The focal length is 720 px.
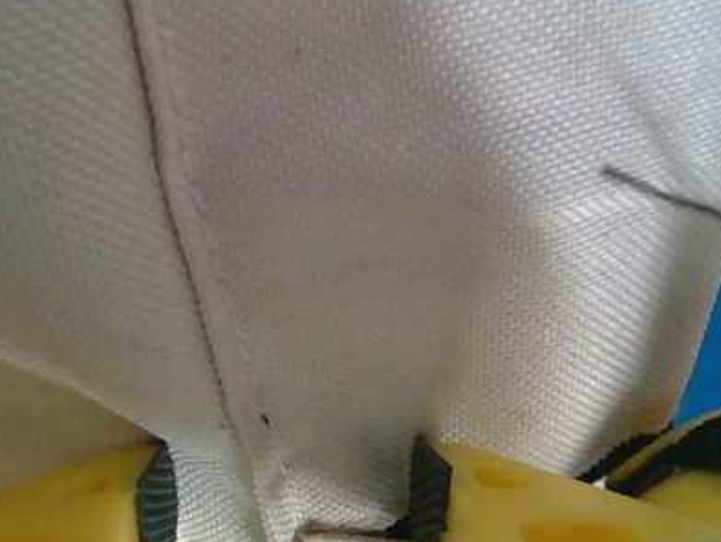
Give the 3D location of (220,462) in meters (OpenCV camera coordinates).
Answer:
(-0.017, 0.023, 0.089)

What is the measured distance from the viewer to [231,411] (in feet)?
0.283

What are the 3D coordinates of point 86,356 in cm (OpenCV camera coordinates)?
(-3.0, 0.9, 7.7)

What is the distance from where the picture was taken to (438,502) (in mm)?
83

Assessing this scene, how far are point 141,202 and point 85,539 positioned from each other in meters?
0.033

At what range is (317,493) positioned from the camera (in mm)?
95

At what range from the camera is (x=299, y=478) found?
9.3 centimetres

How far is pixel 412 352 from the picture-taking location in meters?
0.093

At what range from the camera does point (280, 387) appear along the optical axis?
88 millimetres

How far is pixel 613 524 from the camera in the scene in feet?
0.244

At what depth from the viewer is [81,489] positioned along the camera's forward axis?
0.250 feet

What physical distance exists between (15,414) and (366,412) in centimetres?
4.2

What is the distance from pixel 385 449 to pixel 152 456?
30mm

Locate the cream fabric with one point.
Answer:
(390, 48)
